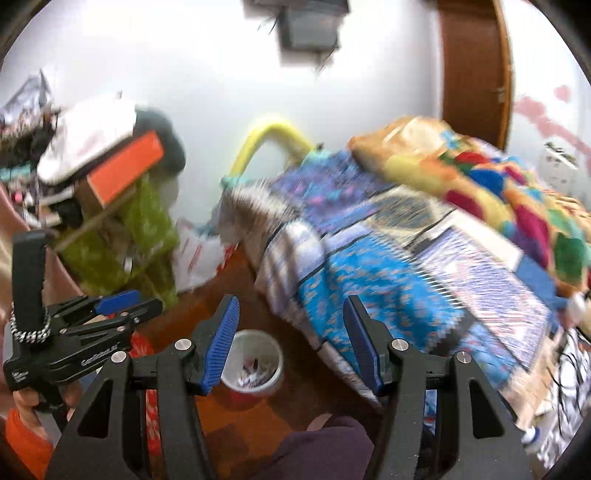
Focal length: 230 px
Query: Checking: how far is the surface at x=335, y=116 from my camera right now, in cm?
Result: Seen from the camera, the surface at x=335, y=116 lies at a depth of 138.7cm.
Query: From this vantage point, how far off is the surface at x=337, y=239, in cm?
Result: Looking through the camera, the surface at x=337, y=239 is about 45.0cm away.
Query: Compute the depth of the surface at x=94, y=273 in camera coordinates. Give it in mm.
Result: The camera sees the surface at x=94, y=273 at a depth of 552mm.
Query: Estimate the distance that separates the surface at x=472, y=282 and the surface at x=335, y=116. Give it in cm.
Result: The straight-line distance between the surface at x=472, y=282 and the surface at x=335, y=116 is 144.2cm.
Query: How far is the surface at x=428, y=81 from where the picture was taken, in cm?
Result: In camera coordinates, the surface at x=428, y=81 has a depth of 174.1cm.
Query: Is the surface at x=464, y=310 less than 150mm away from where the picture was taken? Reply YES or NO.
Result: NO
